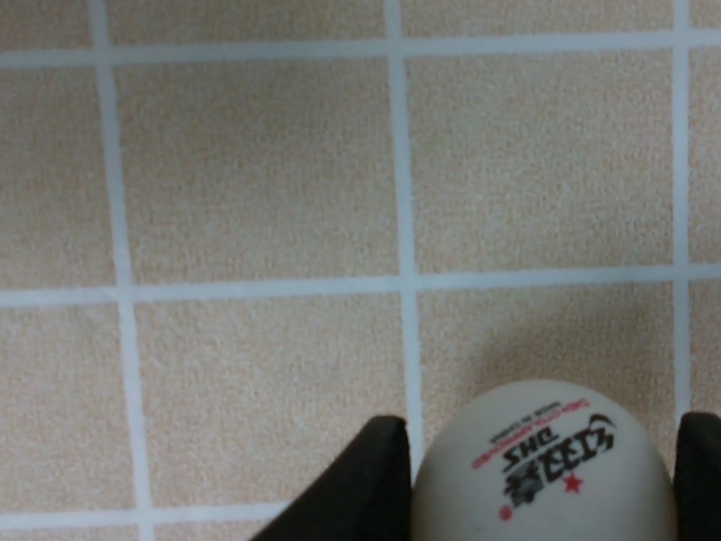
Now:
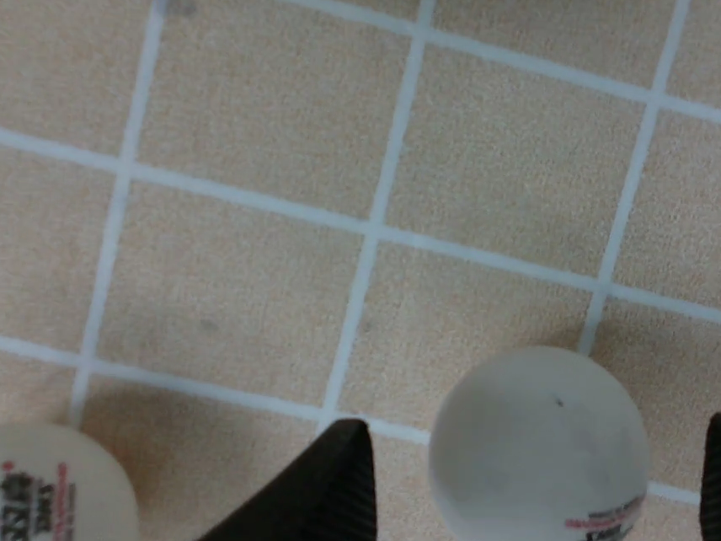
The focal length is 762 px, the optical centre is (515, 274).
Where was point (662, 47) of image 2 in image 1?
[397, 226]
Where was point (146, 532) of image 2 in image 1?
out of view
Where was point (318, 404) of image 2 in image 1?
out of view
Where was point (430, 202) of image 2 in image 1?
[198, 468]
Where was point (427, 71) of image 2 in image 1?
[148, 332]
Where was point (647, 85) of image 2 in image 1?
[395, 271]
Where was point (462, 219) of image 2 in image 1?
[238, 475]
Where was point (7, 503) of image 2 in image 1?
out of view
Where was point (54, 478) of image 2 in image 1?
out of view
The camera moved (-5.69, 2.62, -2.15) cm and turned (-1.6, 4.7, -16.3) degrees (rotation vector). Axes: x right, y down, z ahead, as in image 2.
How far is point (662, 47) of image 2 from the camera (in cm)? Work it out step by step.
In image 1: (397, 226)
Lens distortion: small
Corrected for the turn = (397, 226) rotated by (1.6, -4.7, 16.3) degrees = (354, 163)
Parallax in x = 354 − 662 = -308 px
Pixels from centre = 354 − 515 = -161 px
Depth = (focal length × move right − pixels from centre × move ahead) / parallax = (762 × (-5.69) − (-161) × (-2.15)) / (-308) = (-4335.78 − 346.15) / (-308) = -4681.93 / (-308) = 15.2 cm
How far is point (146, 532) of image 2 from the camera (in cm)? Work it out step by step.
In image 1: out of view, so can't triangulate
Depth by eye ≈ 15.7 cm
